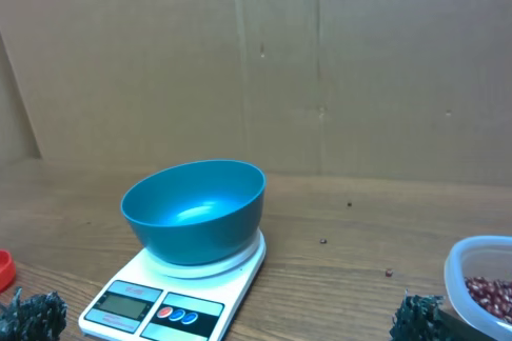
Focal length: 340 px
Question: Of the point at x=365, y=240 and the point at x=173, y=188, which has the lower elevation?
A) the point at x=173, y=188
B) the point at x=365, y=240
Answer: B

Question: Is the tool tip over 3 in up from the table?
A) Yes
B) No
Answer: A

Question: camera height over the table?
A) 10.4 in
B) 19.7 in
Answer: A

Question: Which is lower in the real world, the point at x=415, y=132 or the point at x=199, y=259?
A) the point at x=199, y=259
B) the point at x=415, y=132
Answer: A

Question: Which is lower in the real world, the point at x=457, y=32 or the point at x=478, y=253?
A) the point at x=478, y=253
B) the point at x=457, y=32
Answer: A

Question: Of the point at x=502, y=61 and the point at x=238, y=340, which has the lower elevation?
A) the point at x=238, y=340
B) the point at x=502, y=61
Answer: A

